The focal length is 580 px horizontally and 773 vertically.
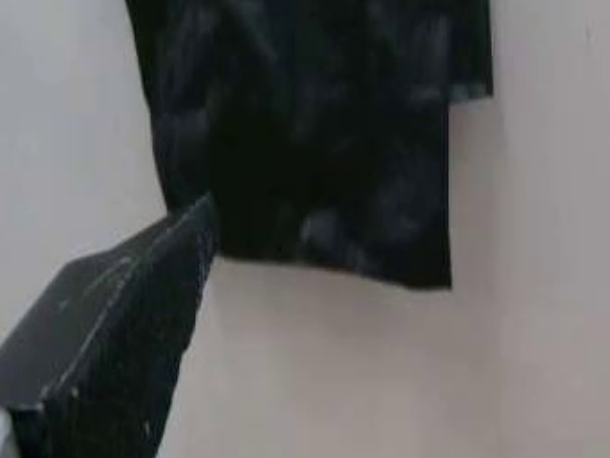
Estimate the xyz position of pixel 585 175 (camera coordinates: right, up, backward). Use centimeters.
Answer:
(26.3, 3.8, -51.0)

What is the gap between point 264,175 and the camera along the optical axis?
0.546m

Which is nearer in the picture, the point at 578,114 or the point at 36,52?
the point at 578,114

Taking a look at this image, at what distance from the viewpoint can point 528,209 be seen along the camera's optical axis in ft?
1.773

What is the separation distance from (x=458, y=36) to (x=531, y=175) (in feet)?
0.430

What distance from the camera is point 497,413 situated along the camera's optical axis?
60.8 cm

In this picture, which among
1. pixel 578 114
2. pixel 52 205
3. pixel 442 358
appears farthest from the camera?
pixel 52 205

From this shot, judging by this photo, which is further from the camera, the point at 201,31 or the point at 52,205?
the point at 52,205

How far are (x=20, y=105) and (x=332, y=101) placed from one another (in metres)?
0.415

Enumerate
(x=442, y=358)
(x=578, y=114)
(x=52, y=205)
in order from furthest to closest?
(x=52, y=205) → (x=442, y=358) → (x=578, y=114)

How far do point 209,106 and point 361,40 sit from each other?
0.518 ft

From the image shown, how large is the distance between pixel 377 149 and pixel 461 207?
129 millimetres

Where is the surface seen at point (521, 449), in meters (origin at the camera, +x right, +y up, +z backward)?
(0.235, -0.181, -0.608)

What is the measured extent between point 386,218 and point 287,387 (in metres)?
0.269

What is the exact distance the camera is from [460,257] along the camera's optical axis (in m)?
0.579

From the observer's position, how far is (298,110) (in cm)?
51.6

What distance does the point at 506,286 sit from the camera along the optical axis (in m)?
0.568

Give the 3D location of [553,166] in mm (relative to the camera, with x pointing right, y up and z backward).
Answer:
(235, 45, -520)

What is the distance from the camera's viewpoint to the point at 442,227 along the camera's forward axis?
45.8 cm

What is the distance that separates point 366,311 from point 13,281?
46.3cm

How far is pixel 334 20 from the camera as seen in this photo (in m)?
0.498

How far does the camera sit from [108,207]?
0.722m

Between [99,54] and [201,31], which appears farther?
[99,54]
